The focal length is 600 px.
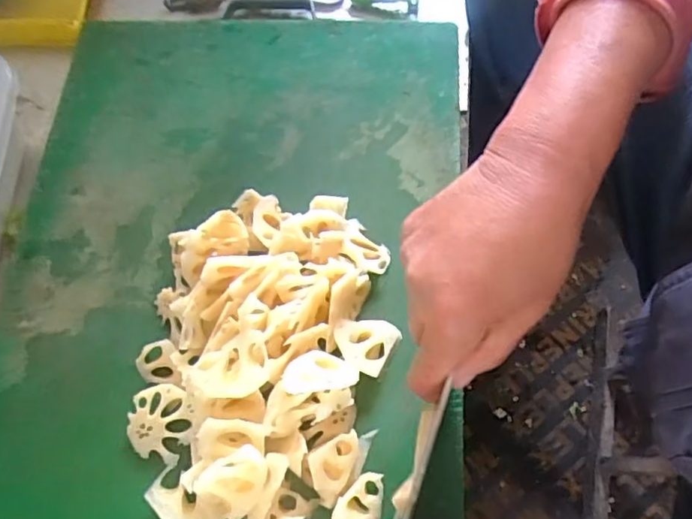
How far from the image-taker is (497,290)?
27.7cm

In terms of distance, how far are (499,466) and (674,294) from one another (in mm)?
551

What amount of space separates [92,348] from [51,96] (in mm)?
235

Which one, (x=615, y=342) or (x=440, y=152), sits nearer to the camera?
(x=440, y=152)

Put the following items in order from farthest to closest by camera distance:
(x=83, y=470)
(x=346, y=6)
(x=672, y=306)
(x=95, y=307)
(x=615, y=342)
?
(x=615, y=342) → (x=346, y=6) → (x=95, y=307) → (x=83, y=470) → (x=672, y=306)

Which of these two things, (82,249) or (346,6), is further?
(346,6)

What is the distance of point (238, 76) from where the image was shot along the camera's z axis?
1.599 feet

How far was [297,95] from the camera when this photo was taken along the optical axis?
18.83 inches

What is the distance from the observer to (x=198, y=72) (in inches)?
19.35

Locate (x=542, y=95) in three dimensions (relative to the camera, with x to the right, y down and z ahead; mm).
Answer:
(97, -80, 290)

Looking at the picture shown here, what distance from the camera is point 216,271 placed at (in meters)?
0.387

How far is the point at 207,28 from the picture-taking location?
1.681 ft

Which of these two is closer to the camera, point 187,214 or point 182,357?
point 182,357

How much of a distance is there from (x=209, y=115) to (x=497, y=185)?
0.275 meters

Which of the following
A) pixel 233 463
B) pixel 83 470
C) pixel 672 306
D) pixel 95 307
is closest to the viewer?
pixel 672 306

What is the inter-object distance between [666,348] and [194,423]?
0.266 m

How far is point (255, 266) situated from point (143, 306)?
91 millimetres

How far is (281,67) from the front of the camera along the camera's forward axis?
1.604 feet

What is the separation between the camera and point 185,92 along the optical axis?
1.602 feet

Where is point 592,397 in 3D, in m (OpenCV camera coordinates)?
(0.329, 0.185, 0.777)

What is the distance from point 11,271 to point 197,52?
0.723 ft

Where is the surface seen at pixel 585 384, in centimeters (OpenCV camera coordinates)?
(32.4, 16.8, 78.7)

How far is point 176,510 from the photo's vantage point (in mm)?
354
